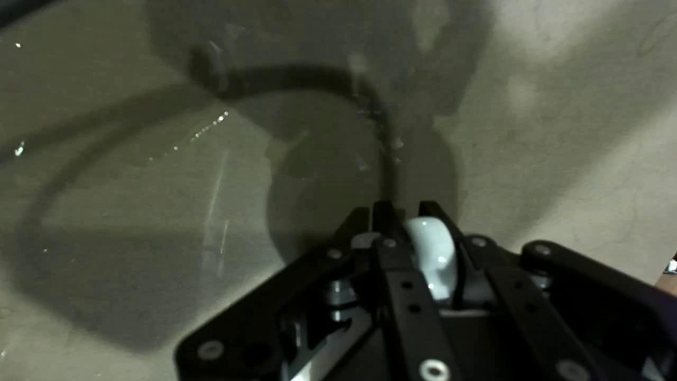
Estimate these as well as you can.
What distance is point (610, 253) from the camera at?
about 22.8 centimetres
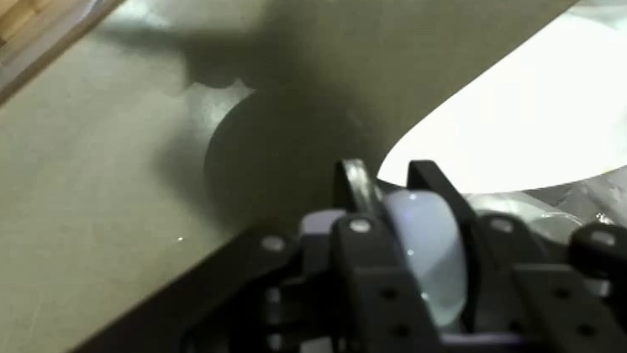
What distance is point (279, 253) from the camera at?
about 11.8 centimetres
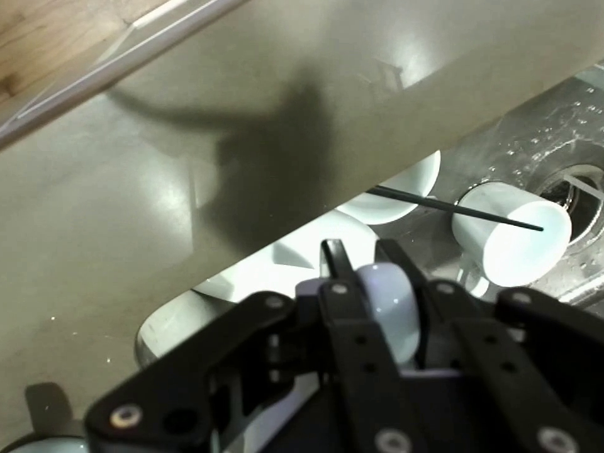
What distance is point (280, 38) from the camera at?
about 17.3 centimetres
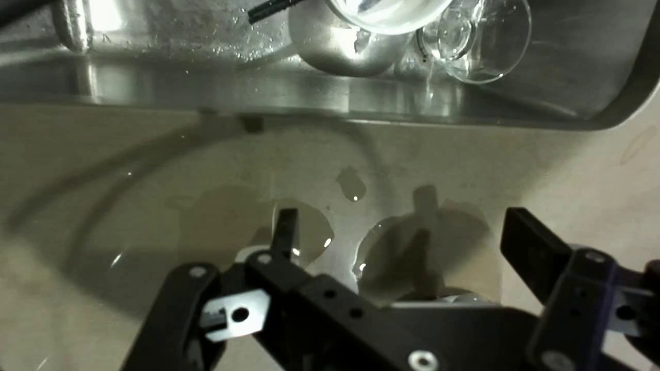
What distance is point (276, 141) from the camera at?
about 19.6 centimetres
